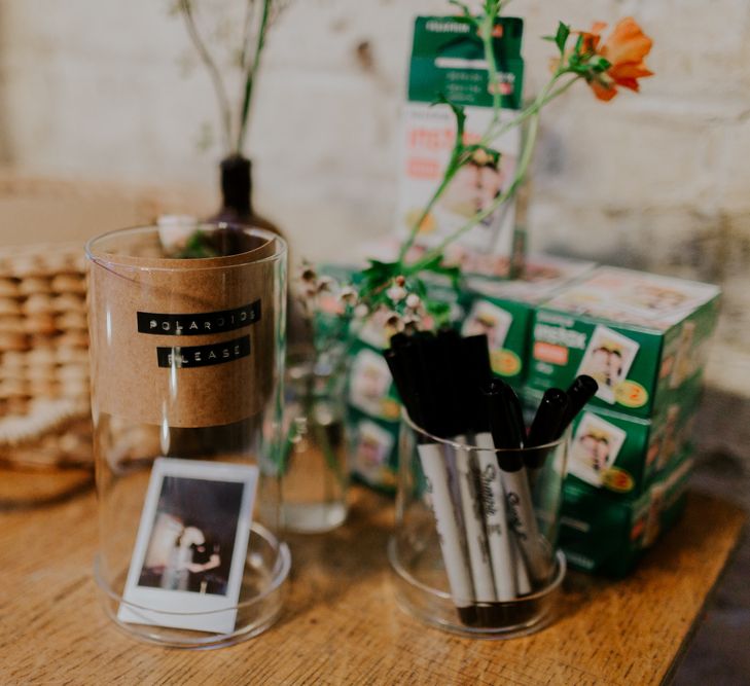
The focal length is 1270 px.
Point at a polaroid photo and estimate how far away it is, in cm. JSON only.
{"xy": [191, 546], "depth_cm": 64.2}
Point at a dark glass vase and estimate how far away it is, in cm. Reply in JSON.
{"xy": [250, 217], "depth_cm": 74.5}
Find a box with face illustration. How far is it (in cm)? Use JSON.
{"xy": [625, 337], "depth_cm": 62.8}
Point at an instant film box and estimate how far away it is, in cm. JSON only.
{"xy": [435, 140], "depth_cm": 69.2}
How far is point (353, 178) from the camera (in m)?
0.883
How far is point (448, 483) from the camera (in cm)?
61.7
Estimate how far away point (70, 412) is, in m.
0.704
